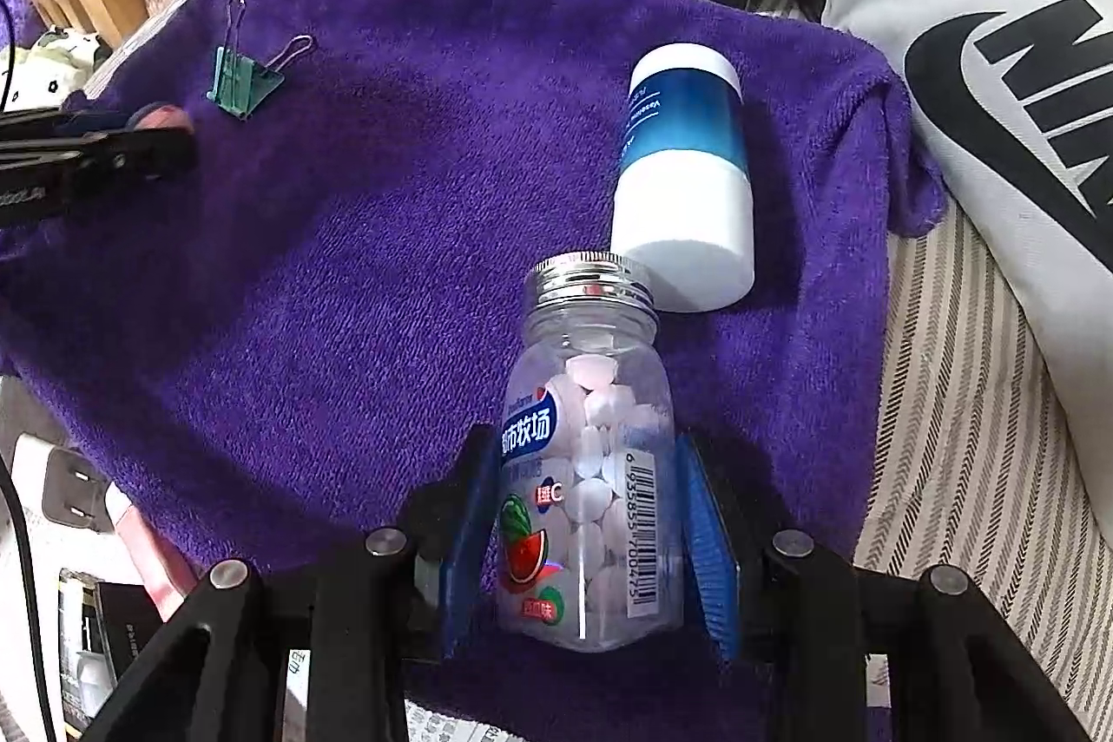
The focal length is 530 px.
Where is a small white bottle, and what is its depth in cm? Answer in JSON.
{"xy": [681, 211], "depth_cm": 11.5}
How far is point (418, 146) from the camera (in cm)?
17.2
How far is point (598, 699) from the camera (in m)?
0.094
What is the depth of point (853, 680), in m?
0.048
